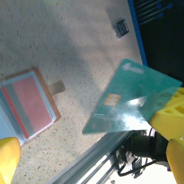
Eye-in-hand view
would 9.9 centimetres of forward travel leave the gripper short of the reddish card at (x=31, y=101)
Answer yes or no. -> yes
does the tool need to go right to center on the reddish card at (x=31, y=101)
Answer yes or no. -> no
